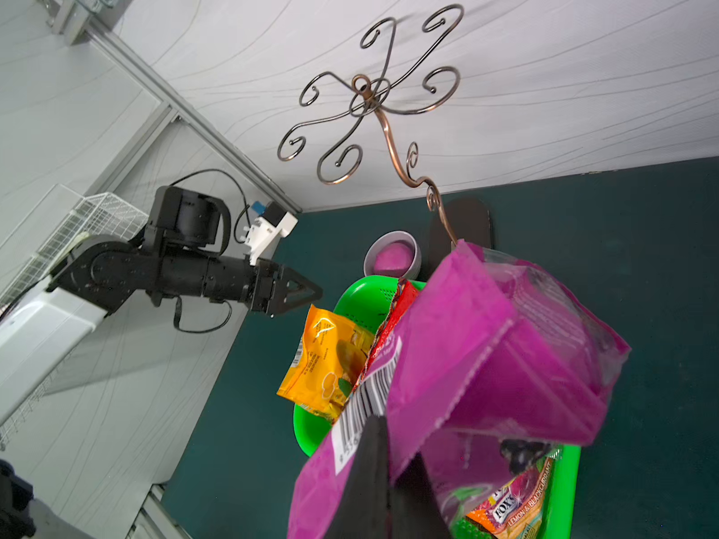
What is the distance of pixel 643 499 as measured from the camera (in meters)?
0.30

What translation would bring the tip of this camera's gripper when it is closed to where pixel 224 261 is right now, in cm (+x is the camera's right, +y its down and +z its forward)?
(-17.9, -5.9, 30.7)

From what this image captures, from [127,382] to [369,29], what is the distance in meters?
0.81

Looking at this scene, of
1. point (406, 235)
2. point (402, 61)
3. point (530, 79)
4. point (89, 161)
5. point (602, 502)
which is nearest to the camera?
point (602, 502)

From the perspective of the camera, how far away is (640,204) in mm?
433

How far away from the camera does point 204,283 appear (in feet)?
1.27

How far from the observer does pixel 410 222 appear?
27.01 inches

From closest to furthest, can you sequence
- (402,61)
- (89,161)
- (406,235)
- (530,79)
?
(530,79)
(402,61)
(406,235)
(89,161)

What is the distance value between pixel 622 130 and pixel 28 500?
2.724ft

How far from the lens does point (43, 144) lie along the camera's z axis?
59.9cm

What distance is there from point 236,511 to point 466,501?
648 millimetres

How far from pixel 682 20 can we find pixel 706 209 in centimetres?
22.8

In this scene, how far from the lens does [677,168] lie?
427mm

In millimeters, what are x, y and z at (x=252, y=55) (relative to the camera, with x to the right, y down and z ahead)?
(-194, -366, 564)

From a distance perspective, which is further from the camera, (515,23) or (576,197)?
(576,197)

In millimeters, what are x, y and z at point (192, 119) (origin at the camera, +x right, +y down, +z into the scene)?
(-396, -335, 744)

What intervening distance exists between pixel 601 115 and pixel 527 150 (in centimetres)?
11.2

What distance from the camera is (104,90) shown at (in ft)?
2.15

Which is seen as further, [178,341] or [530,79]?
[178,341]

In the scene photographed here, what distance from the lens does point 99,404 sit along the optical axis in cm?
66.6

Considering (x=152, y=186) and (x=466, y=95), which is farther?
(x=152, y=186)

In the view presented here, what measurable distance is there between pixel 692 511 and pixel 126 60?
108.7 centimetres

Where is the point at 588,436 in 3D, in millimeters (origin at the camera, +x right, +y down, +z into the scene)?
(55, 37, 69)

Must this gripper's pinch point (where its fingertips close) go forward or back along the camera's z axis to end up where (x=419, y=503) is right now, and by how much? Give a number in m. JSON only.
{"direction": "back", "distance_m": 0.034}

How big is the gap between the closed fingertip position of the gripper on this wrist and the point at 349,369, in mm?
373

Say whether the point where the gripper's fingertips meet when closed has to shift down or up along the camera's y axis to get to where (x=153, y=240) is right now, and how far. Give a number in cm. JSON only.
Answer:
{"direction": "up", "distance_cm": 7.9}

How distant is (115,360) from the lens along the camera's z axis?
2.236 feet
